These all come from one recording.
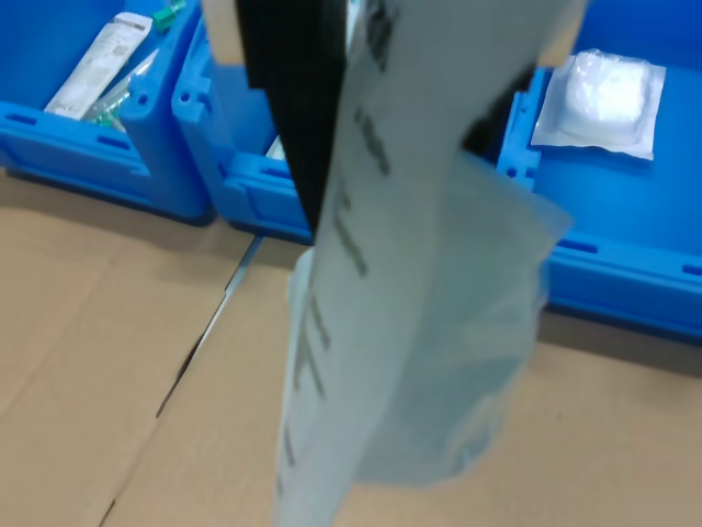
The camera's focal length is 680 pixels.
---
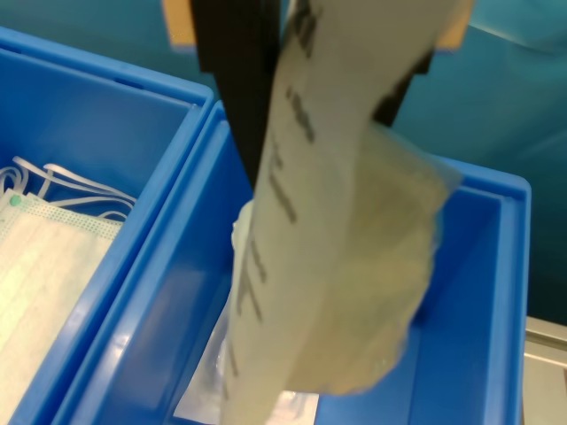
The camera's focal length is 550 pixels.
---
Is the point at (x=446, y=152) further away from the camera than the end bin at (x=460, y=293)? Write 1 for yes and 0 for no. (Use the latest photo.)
1

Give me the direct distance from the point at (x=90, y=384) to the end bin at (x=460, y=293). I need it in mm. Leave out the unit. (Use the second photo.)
177

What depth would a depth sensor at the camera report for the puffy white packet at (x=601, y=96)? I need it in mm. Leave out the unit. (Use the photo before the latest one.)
417

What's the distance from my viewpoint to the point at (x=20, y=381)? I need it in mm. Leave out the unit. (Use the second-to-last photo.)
355

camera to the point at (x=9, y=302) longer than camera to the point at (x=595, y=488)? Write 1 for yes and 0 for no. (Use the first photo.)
1

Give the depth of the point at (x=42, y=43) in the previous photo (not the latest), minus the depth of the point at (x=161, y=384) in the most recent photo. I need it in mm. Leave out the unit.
183

